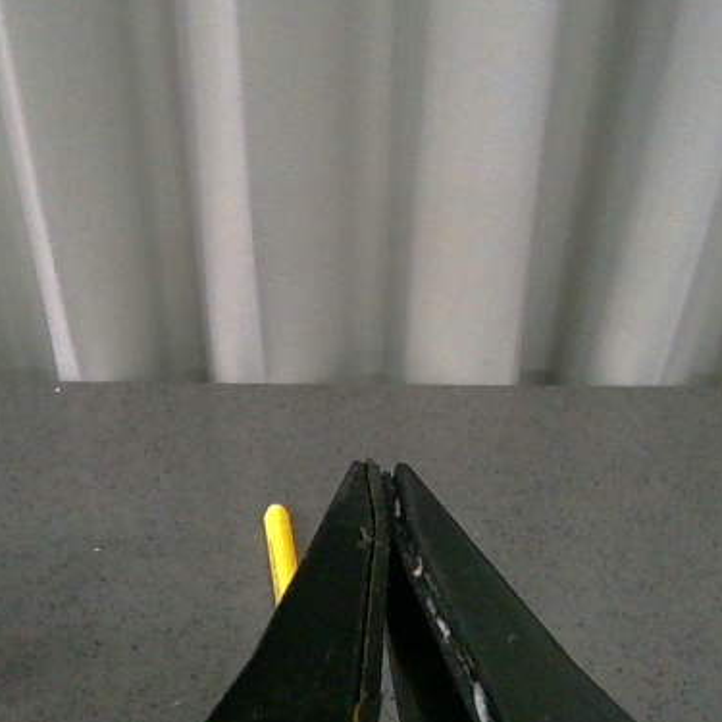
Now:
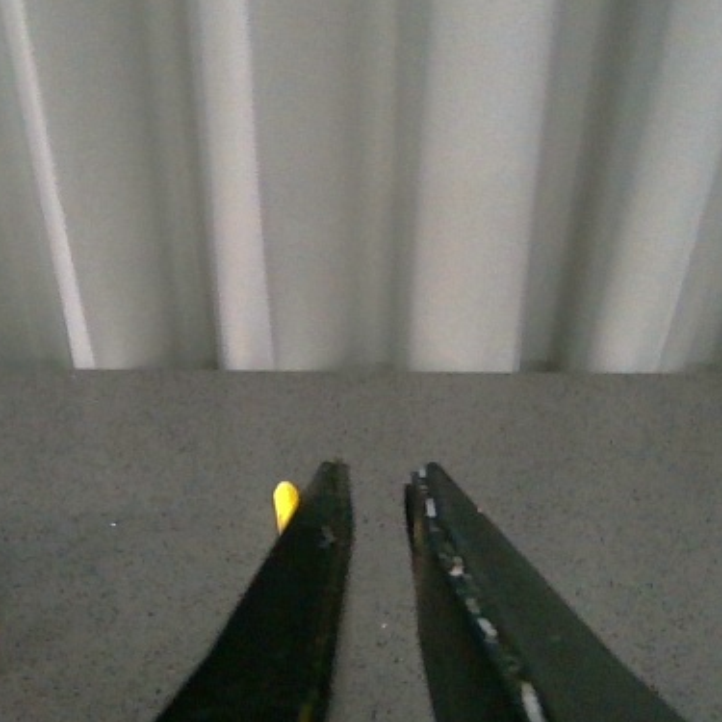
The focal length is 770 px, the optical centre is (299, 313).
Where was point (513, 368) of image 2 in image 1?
[511, 381]
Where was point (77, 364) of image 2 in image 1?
[62, 376]
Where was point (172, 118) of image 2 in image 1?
[159, 123]
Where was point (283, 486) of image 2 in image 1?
[274, 508]
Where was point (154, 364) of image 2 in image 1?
[142, 376]
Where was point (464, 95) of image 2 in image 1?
[463, 100]
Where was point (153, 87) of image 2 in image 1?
[139, 91]
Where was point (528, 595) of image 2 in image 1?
on the gripper
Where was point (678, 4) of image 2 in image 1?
[685, 8]
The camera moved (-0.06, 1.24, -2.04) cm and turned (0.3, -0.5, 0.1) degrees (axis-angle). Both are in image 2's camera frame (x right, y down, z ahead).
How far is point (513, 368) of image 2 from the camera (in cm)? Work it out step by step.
Same point in image 1: (511, 381)
Lens distortion: small
Without the rotation = (511, 381) rotated by (-0.3, 0.5, -0.1) degrees = (518, 385)
Parallax in y = 385 - 368 = 17 px
Pixels from centre = 385 - 313 = 72 px
Depth = (focal length * move down - pixels from centre * move ahead) / parallax = (770 * 1.24 - 72 * (-2.04)) / 17 = (954.8 - (-146.88)) / 17 = 1101.68 / 17 = 64.8 cm
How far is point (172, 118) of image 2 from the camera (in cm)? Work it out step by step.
Same point in image 1: (159, 123)
Lens distortion: small
Without the rotation = (159, 123) rotated by (-0.3, 0.5, -0.1) degrees = (166, 128)
Parallax in y = 128 - 118 = 10 px
Pixels from centre = 128 - 313 = -185 px
Depth = (focal length * move down - pixels from centre * move ahead) / parallax = (770 * 1.24 - (-185) * (-2.04)) / 10 = (954.8 - 377.4) / 10 = 577.4 / 10 = 57.7 cm
